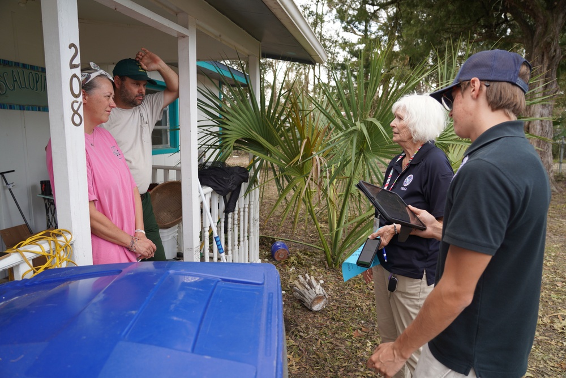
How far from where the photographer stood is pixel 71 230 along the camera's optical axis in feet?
6.29

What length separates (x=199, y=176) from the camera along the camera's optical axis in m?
3.79

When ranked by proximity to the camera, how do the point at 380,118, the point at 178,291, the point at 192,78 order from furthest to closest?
1. the point at 380,118
2. the point at 192,78
3. the point at 178,291

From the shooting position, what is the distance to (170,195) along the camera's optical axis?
13.4 feet

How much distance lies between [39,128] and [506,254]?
4072 mm

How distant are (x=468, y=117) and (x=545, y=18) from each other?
10.1 m

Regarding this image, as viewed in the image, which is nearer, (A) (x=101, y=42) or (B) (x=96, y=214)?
(B) (x=96, y=214)

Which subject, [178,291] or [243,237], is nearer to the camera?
[178,291]

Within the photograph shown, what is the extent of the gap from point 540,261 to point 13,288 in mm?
1797

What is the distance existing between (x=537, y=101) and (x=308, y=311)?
3.03 meters

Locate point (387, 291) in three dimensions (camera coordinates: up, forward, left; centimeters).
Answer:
(-63, 240, -65)

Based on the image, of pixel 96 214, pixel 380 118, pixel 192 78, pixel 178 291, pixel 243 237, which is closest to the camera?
pixel 178 291

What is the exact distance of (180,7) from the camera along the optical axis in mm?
2818

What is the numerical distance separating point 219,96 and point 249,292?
9.71m

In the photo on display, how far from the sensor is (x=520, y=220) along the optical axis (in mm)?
1177

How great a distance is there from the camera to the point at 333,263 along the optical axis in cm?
522

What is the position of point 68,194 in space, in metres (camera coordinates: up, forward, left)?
(-0.03, 1.89, 1.04)

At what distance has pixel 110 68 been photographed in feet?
16.8

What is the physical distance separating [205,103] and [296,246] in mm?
3057

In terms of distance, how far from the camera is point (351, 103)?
3.77m

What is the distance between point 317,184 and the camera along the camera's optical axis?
4082 mm

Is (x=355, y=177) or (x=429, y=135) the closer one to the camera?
(x=429, y=135)

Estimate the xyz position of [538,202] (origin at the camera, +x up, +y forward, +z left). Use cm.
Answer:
(-4, 117, -77)
